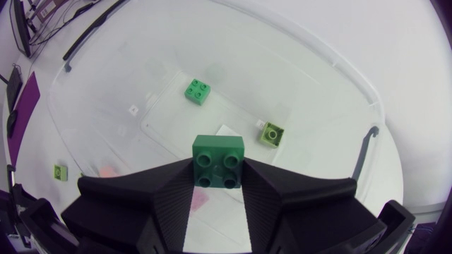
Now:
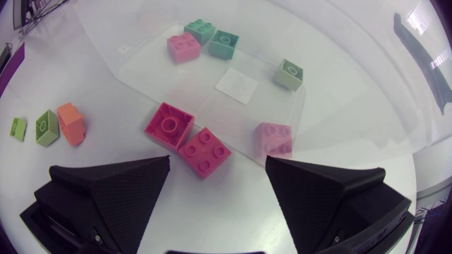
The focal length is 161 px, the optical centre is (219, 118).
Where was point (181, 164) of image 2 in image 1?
hidden
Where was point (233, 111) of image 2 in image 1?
hidden
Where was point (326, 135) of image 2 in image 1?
hidden
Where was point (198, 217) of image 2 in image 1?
[193, 228]
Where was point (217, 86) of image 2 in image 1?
hidden
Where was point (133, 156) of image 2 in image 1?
hidden
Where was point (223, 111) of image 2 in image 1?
hidden
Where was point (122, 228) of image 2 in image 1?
on the gripper
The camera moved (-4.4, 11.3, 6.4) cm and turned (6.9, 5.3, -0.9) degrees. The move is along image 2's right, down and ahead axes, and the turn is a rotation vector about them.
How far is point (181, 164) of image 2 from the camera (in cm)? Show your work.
In image 1: hidden, so can't triangulate
Depth by eye ≈ 13.7 cm
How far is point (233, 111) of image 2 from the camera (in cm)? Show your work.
In image 1: hidden, so can't triangulate
Depth by eye ≈ 16.9 cm
